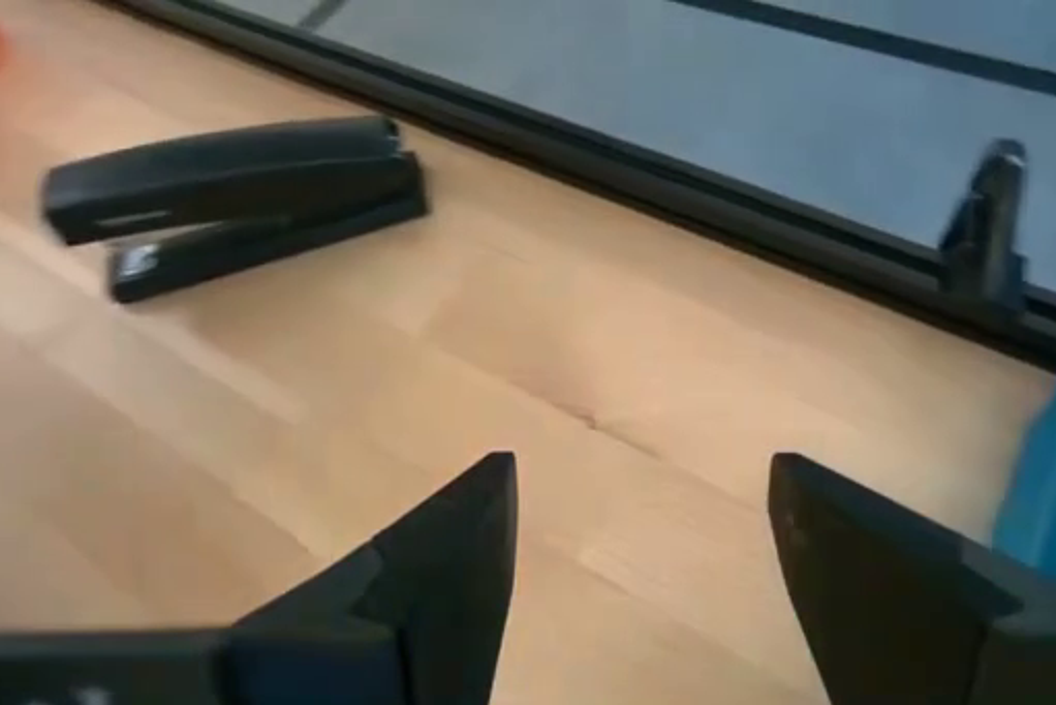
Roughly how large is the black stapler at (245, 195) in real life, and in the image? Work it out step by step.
True size ≈ 15.1 cm
Edges: (65, 241), (412, 154)
Apparent size = sqrt((412 - 65)^2 + (241 - 154)^2) = 358 px
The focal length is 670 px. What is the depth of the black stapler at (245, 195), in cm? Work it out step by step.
Distance from the camera = focal length * true size / apparent size = 670 * 15.1 / 358 = 28.3 cm
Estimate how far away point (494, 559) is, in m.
0.09
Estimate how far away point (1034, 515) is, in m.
0.18
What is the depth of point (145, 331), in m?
0.31
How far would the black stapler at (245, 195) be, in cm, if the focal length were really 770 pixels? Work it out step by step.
Distance from the camera = focal length * true size / apparent size = 770 * 15.1 / 358 = 32.5 cm
